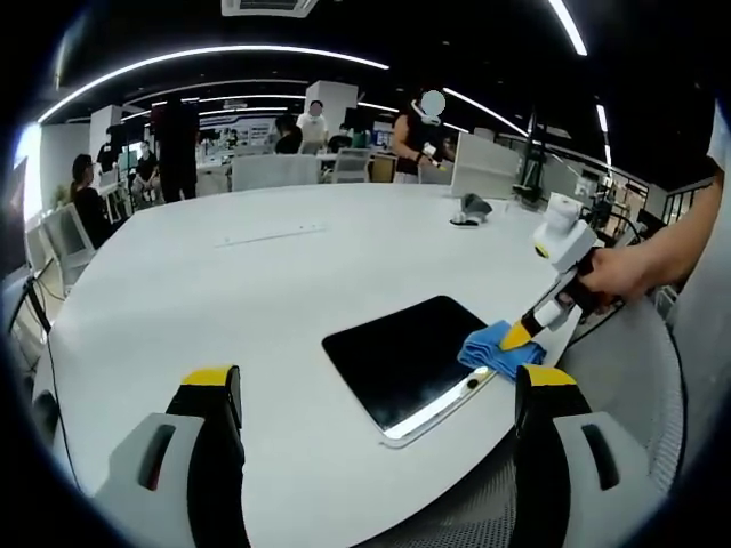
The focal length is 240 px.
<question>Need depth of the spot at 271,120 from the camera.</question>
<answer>417.4cm</answer>
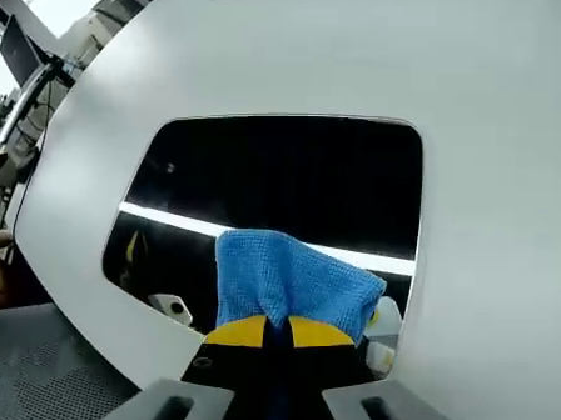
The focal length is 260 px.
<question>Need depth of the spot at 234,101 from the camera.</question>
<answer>21.8cm</answer>
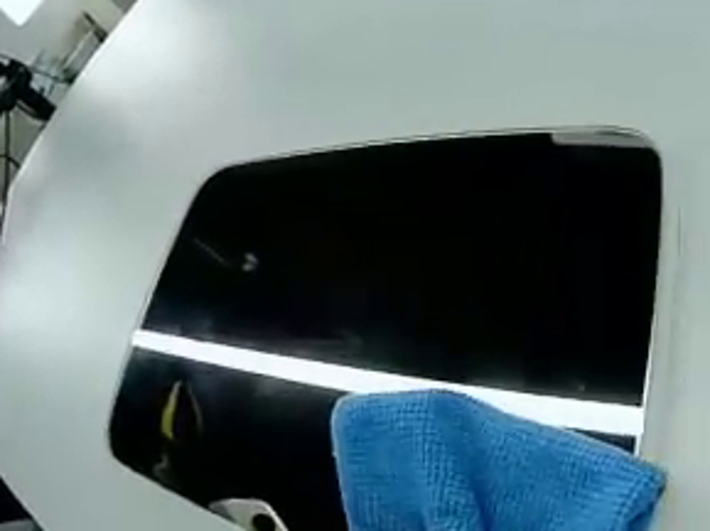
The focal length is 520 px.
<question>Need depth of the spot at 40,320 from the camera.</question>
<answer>34.4cm</answer>
